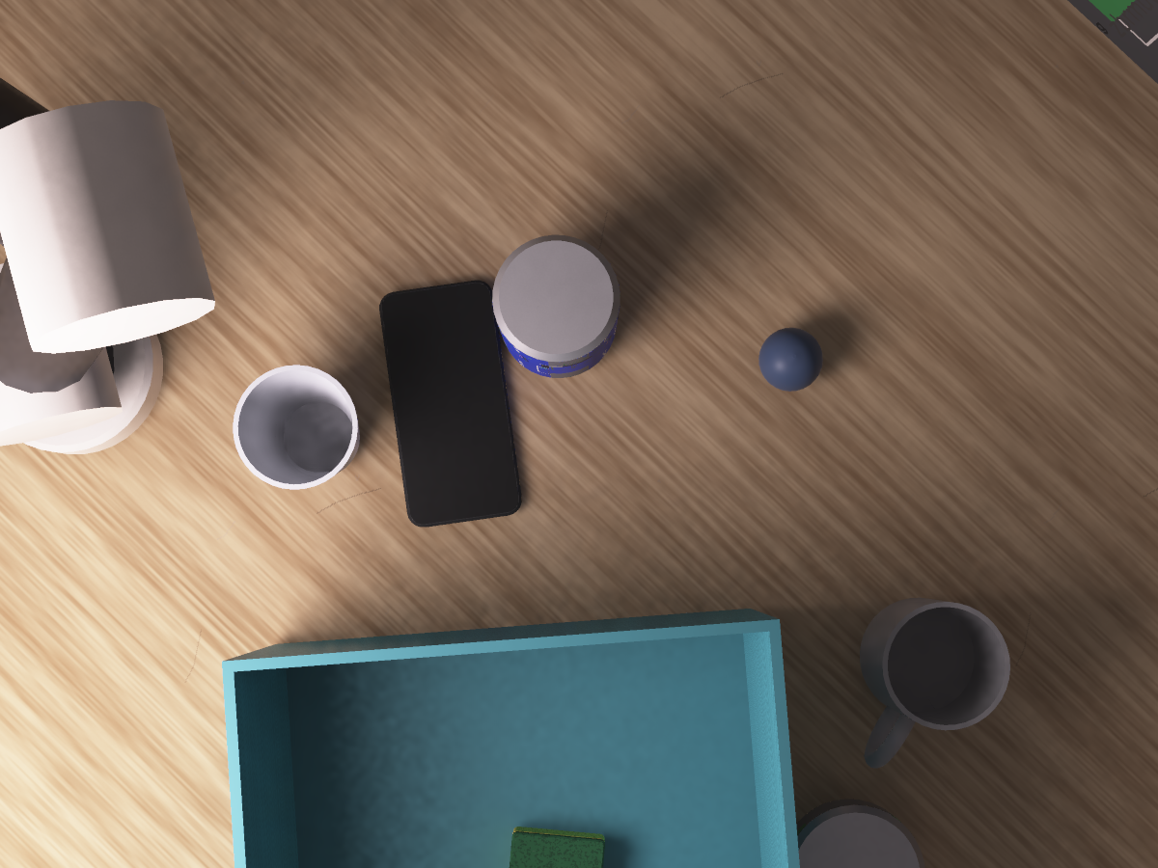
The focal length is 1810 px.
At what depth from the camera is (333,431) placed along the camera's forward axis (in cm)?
114.2

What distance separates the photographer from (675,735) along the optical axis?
44.51 inches

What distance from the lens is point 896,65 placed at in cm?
116.0

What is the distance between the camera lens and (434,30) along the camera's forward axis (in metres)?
1.16

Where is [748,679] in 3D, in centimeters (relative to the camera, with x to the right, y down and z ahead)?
(10.5, 15.3, 112.1)

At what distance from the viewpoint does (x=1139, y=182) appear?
45.46 inches

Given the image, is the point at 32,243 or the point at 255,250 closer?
the point at 32,243

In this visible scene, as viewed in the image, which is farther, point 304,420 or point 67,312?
point 304,420

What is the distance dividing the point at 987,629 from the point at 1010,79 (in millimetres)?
358

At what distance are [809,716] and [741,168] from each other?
1.150 ft

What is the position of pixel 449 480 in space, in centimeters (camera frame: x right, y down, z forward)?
(-8.2, 2.9, 113.6)

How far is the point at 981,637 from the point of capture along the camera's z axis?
3.595 feet

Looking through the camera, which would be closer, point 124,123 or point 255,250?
point 124,123

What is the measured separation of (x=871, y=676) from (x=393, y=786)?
0.30 metres

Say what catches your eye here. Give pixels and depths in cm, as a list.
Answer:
- mug [930, 670]: 113.2 cm
- cup [295, 427]: 114.2 cm

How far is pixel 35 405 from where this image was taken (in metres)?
1.01

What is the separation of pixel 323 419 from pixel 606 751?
10.82 inches

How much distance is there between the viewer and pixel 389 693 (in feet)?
3.72
